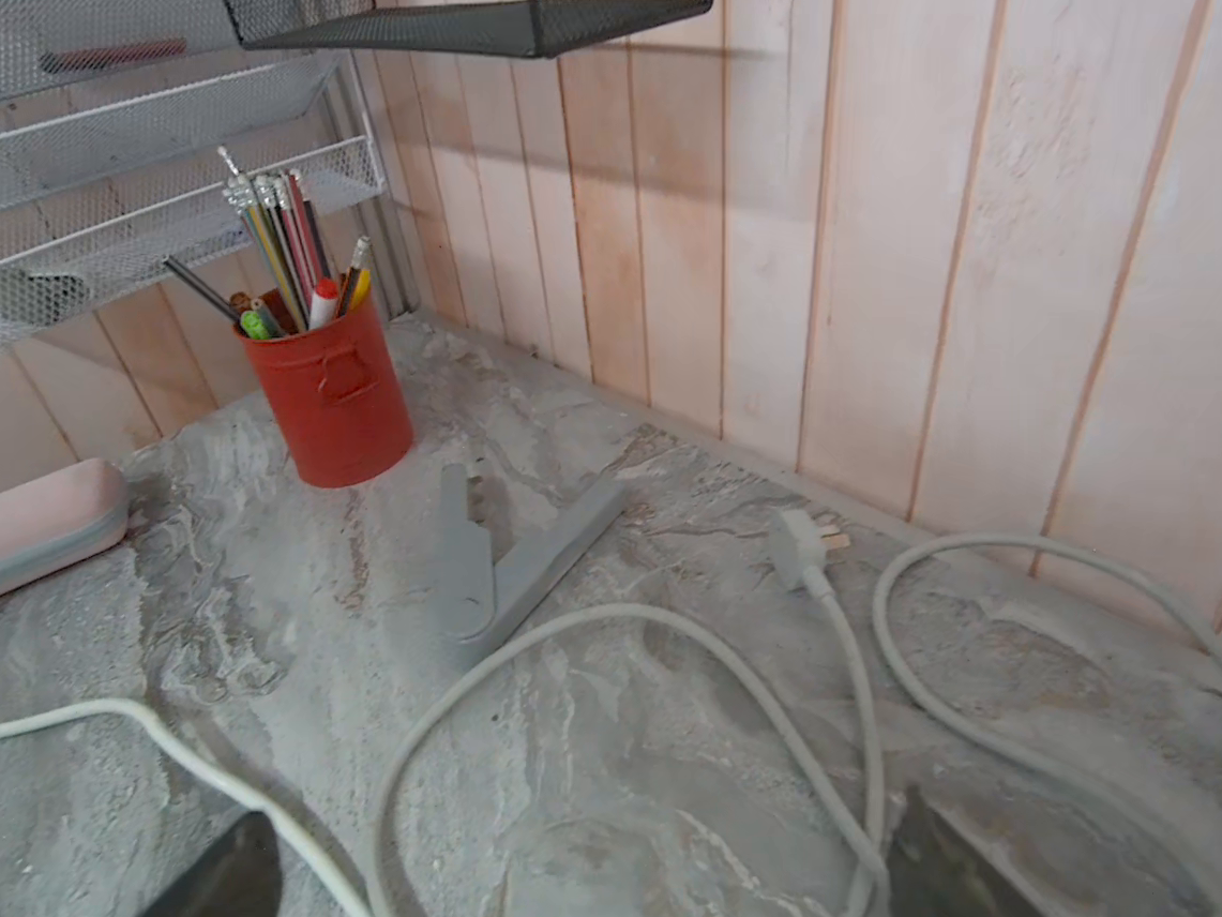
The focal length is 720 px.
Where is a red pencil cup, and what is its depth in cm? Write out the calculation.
Pixel: (328, 377)
Opposite edges: (312, 331), (355, 483)
Size in pixels = √((355 − 312)² + (483 − 331)²) = 158 px
Real size ≈ 10.8 cm
Depth = focal length × real size / size in pixels = 720 × 10.8 / 158 = 49.2 cm
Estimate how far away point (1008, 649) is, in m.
0.339
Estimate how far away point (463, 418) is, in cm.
56.9
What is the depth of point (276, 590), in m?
0.446
